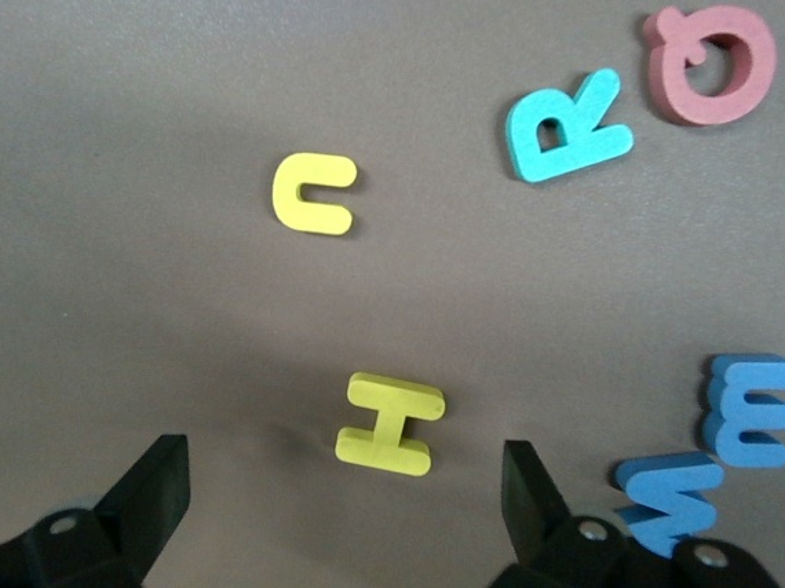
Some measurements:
Operator: Looking at the pink letter at pixel column 736, row 29, how wide is it in mm?
Robot: 34
Operator: Is the pink letter at pixel column 736, row 29 farther from the camera than the blue zigzag letter at pixel column 661, row 484, or is it the other way around?
Robot: blue zigzag letter
Operator: The blue zigzag letter at pixel column 661, row 484 from the pink letter at pixel column 736, row 29, distance in mm?
Robot: 141
